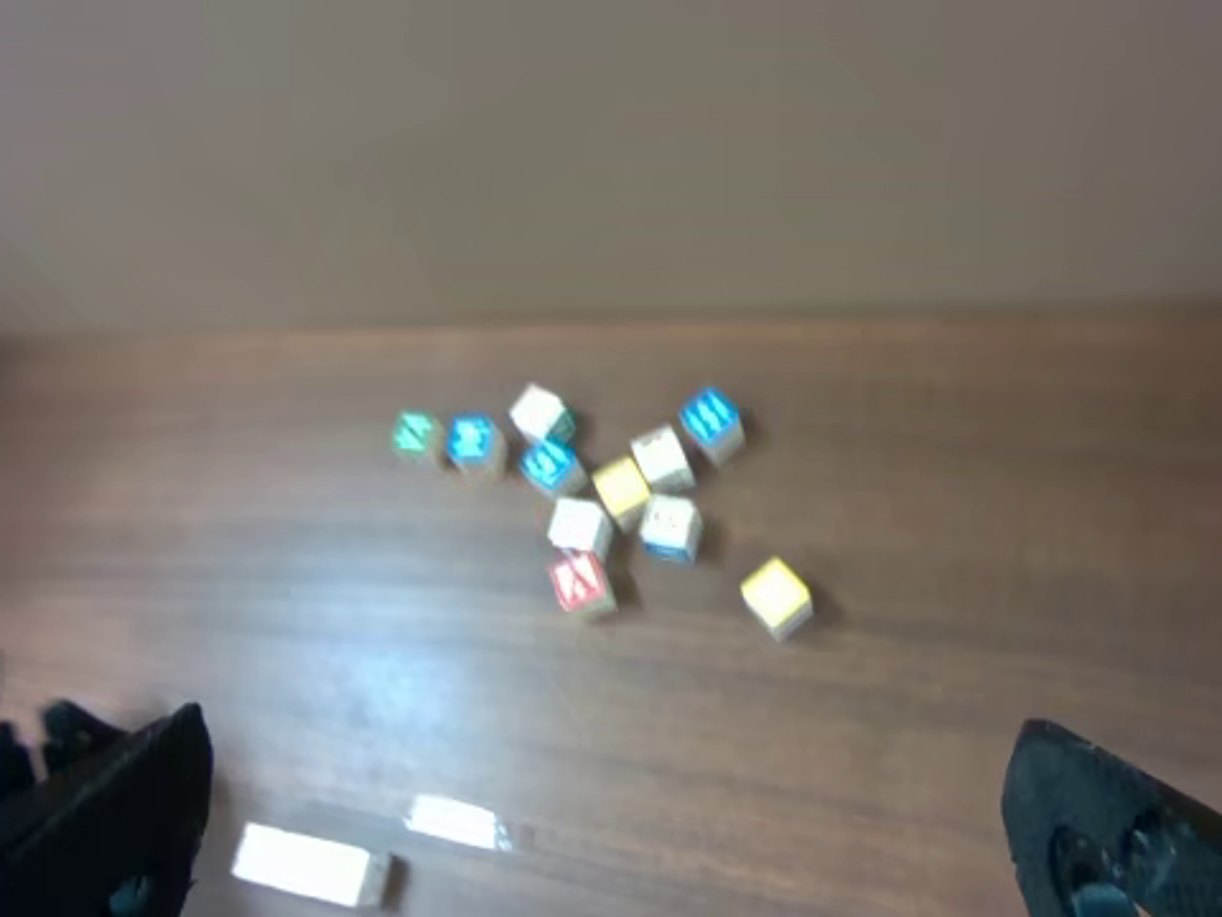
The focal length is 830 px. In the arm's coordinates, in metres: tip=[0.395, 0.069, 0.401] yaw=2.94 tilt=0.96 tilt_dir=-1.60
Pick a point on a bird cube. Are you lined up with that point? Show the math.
Bird cube: at (772, 589)
Spot straight below the gripper: (799, 882)
Offset right in the image ≈ 0.002 m
Offset up in the image ≈ 0.157 m
Image right, in the arm's axes = (cos(yaw), sin(yaw)) = (cos(2.94), sin(2.94)) = (-0.980, 0.200)
Image up, in the arm's axes = (-sin(yaw), cos(yaw)) = (-0.200, -0.980)
Move = offset right · image right + offset up · image up = 0.002 · (-0.980, 0.200) + 0.157 · (-0.200, -0.980) = (-0.033, -0.153) m
New position = tip + move = (0.395, 0.069) + (-0.033, -0.153) = (0.362, -0.084) m
Length of the move = √((-0.033)² + (-0.153)²) = 0.157 m
Lined up (within 0.02 m)? 0.157 ≥ 0.02, so no
